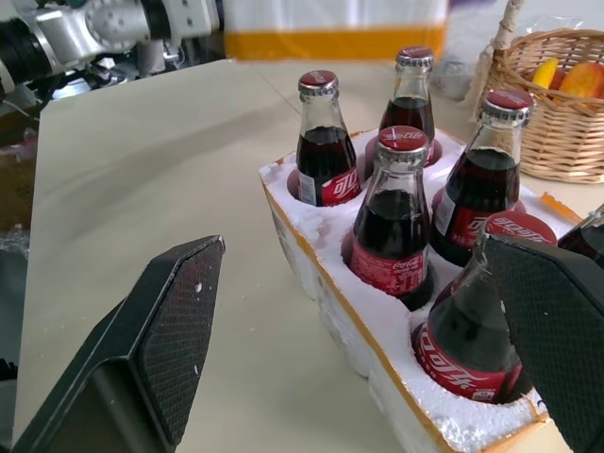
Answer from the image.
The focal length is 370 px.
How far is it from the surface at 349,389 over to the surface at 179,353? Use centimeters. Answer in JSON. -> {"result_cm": 23.3}
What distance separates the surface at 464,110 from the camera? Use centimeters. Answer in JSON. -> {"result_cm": 52.8}
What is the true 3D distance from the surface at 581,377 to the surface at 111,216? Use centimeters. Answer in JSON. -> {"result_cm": 47.2}
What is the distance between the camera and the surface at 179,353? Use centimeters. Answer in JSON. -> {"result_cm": 7.1}
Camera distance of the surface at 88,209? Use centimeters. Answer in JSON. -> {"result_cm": 46.2}
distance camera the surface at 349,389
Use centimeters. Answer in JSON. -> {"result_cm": 27.4}
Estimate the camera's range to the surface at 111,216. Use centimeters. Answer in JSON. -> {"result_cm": 44.7}
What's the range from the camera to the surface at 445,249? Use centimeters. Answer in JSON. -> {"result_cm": 26.4}
